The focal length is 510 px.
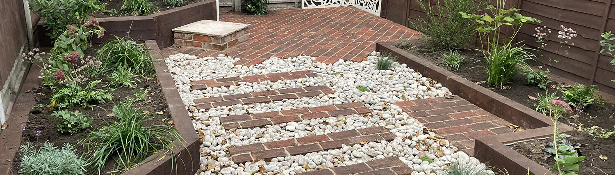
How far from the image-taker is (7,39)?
3980 millimetres

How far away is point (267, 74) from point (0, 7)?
2.70 metres

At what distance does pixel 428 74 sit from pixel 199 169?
305cm

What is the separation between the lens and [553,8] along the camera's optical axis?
5.45 meters

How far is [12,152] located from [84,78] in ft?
4.41

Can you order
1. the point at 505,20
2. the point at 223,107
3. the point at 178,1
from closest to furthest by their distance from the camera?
the point at 223,107, the point at 505,20, the point at 178,1

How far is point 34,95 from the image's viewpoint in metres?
3.99

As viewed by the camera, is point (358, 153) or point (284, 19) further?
point (284, 19)

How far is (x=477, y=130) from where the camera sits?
4.32 m

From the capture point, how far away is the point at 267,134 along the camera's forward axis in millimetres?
4152

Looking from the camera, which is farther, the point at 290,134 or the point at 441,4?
the point at 441,4

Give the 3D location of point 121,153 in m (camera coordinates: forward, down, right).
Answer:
(3.14, 0.40, -1.14)

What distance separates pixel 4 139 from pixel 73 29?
160 centimetres

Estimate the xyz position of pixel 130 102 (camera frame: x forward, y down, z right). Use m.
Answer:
(4.02, 0.12, -1.38)

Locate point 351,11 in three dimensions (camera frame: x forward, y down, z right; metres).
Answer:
(9.55, -1.42, 0.83)

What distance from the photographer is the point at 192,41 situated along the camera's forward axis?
6734mm

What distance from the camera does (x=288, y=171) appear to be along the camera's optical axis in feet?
11.5

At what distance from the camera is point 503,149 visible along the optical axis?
11.4 feet

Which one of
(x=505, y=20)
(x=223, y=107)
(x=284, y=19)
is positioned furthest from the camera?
(x=284, y=19)

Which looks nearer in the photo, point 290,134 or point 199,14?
point 290,134

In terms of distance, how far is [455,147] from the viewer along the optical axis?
3969mm

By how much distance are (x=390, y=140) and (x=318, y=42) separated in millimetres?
3395

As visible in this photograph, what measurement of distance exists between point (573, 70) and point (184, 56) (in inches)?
173
